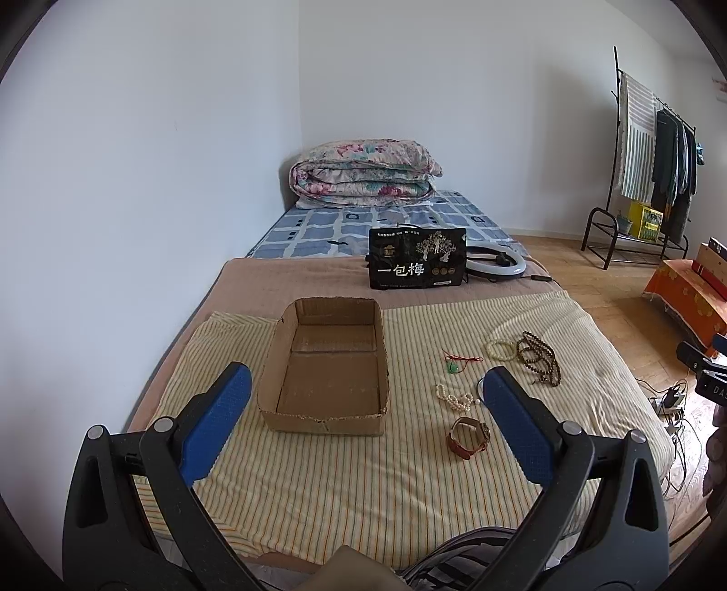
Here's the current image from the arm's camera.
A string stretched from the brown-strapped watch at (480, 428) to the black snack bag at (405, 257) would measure 42 centimeters.
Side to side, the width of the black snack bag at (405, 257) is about 14 centimeters.
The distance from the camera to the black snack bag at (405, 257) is 65 centimeters.
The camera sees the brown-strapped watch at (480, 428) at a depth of 33 centimeters.
